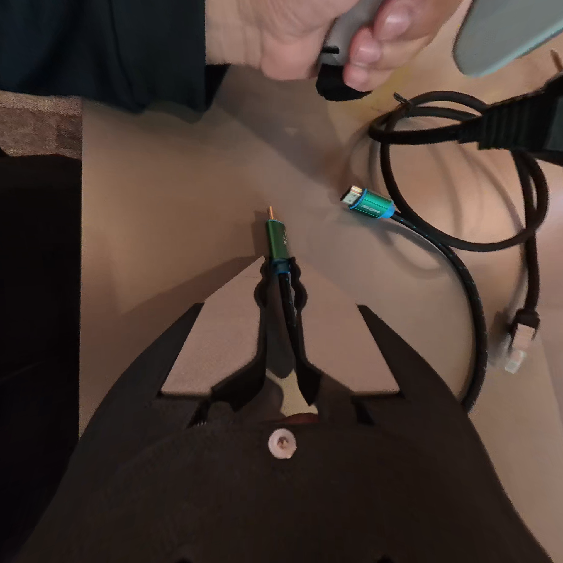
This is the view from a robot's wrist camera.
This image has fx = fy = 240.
(1) Please estimate how far the grey network plug at pixel (x=517, y=353) lies from the green HDMI plug at pixel (x=278, y=239). (in inches) Answer in JSON.
Solution: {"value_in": 8.6}
(2) Give me the depth of pixel (x=111, y=37). (in inches) Answer in JSON.
Solution: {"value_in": 4.4}
(3) Quick one: depth of the green HDMI plug at pixel (x=278, y=239) in inches? Answer in JSON.
Solution: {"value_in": 5.8}
